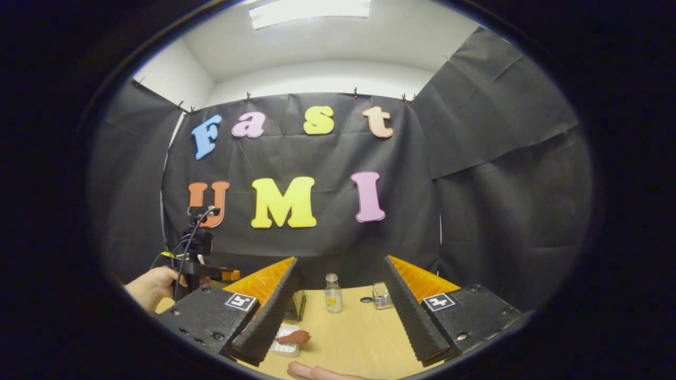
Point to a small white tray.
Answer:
(282, 346)

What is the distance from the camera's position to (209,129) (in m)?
0.84

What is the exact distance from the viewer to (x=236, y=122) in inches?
34.99

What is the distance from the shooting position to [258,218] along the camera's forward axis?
83.9 centimetres

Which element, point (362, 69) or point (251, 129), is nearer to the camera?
point (251, 129)

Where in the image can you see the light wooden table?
(353, 338)

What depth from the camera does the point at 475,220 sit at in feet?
1.96

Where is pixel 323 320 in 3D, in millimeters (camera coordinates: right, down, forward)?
(-57, 508, 437)

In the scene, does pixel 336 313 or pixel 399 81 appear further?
pixel 399 81

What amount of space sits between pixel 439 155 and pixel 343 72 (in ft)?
4.66

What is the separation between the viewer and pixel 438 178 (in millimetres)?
876

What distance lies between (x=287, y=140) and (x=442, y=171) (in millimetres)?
935

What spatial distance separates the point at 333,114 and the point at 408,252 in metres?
1.08

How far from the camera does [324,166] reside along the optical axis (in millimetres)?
935

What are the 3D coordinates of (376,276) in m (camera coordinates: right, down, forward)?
(0.206, 0.528, 0.832)

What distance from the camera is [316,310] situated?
0.51m

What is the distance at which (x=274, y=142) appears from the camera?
3.047 feet

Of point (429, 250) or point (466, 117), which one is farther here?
point (429, 250)

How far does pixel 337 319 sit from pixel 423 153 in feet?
3.58
